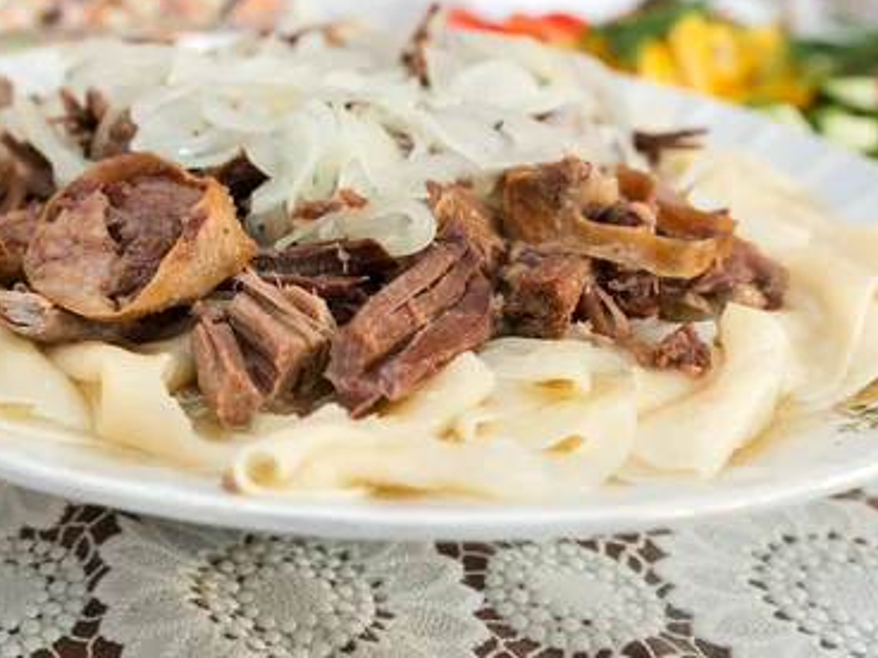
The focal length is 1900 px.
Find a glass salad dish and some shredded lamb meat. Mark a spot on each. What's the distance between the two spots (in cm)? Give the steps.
Glass salad dish: at (58, 1), depth ≈ 88.0 cm
Shredded lamb meat: at (134, 239), depth ≈ 57.7 cm
Gap across the image ≈ 11.3 cm
Depth gap = 88.0 − 57.7 = 30.3 cm
Straight-line distance = √(gap across the image² + depth gap²) = √(11.3² + 30.3²) = 32.3 cm
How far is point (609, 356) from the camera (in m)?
0.57
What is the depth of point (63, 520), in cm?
58.5
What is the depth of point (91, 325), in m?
0.57
